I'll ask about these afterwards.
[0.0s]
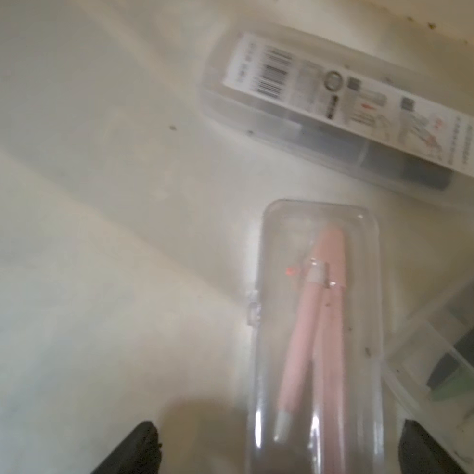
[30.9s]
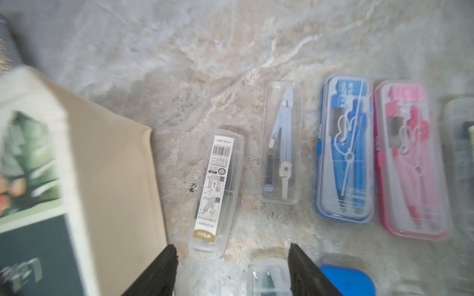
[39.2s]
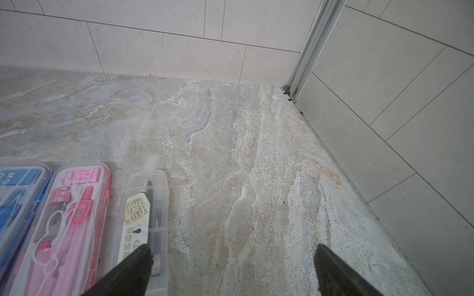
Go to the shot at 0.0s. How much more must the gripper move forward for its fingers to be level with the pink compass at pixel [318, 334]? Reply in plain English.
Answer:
That'd be 33 millimeters.
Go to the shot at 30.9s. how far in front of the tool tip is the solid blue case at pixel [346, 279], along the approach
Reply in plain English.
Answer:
31 millimeters.
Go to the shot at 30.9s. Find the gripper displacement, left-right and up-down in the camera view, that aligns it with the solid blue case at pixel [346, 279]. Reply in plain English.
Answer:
The move is 111 millimeters right and 83 millimeters down.
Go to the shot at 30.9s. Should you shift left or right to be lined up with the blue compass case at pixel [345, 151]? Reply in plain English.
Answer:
Confirmed: right.
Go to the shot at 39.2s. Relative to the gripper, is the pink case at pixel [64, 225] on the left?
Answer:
Yes
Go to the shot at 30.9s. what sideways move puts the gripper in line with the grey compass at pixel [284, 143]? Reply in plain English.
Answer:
Close to 64 millimeters right.
